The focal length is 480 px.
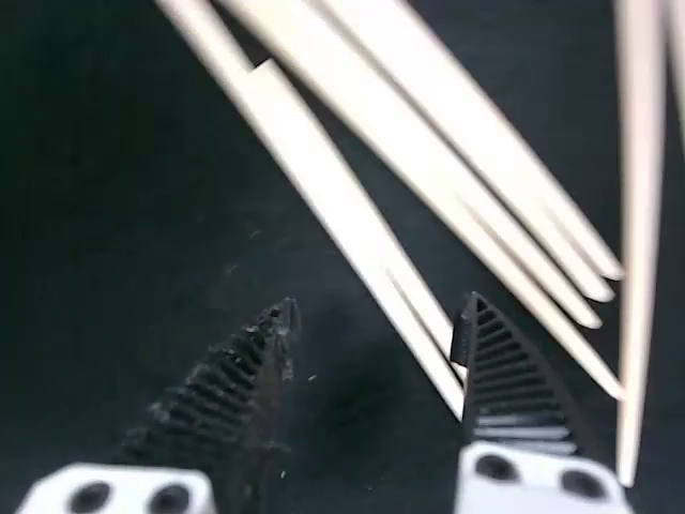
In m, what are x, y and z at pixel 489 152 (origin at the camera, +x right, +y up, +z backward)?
(0.044, 0.028, -0.140)

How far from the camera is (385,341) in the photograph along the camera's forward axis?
0.504 ft

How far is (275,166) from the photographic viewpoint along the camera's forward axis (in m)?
0.133

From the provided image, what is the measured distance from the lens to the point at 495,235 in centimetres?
14.8

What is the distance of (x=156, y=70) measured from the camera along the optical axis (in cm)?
12.2

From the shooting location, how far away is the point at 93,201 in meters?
0.130

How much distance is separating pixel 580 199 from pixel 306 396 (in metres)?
0.105

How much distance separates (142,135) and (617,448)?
0.195 m

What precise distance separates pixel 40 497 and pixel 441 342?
11.6 cm

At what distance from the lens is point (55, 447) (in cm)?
15.1

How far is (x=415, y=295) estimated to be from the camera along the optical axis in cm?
15.1

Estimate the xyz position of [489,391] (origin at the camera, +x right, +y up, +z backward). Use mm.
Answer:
(29, -27, -92)

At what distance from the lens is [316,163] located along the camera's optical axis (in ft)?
0.439

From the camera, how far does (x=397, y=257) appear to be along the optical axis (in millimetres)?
146

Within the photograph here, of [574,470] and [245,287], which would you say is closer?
[574,470]

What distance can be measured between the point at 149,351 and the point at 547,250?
125 mm

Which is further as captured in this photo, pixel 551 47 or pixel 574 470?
pixel 551 47

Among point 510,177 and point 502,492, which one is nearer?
point 502,492

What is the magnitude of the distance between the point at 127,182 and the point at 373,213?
0.067 m

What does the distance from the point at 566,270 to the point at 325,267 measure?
0.254 ft

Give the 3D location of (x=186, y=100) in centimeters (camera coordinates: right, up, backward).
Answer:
(-3.8, 3.8, -12.4)
